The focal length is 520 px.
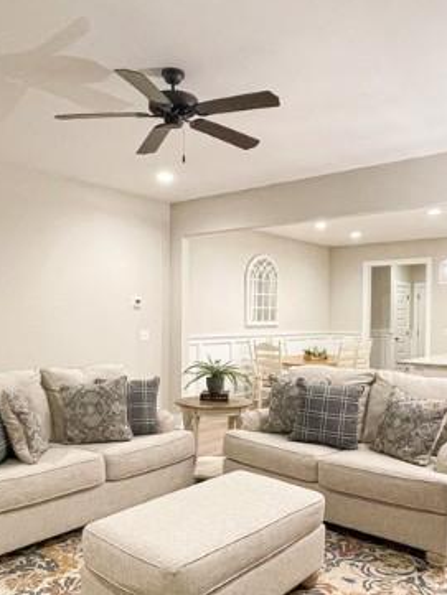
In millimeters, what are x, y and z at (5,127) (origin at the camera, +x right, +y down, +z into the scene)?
(-1616, -1240, 3982)

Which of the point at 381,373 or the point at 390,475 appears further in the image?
the point at 381,373

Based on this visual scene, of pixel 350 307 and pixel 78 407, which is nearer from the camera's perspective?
pixel 78 407

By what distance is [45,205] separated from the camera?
17.2 ft

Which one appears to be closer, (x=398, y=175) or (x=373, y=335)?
(x=398, y=175)

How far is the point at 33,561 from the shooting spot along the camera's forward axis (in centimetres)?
281

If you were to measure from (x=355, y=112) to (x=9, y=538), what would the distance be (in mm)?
3413

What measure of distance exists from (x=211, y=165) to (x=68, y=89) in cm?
179

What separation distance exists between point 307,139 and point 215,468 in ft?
9.02

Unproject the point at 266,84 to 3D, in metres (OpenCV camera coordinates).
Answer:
(0.26, -1.27, 3.27)

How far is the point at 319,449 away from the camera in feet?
11.1

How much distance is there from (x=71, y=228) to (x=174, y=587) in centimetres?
429

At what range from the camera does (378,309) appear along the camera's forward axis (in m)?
10.4

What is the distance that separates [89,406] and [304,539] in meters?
1.79

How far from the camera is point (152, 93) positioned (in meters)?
2.68

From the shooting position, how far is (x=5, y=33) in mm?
2687

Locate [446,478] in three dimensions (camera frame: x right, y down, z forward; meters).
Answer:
(1.22, 1.00, 2.78)

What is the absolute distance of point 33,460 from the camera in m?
3.02

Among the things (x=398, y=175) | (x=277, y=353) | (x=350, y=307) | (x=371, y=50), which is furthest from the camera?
(x=350, y=307)

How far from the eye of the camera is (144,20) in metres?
2.56

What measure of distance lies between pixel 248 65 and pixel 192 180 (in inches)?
97.7

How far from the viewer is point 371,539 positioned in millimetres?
3122

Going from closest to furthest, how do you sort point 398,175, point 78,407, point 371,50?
point 371,50
point 78,407
point 398,175
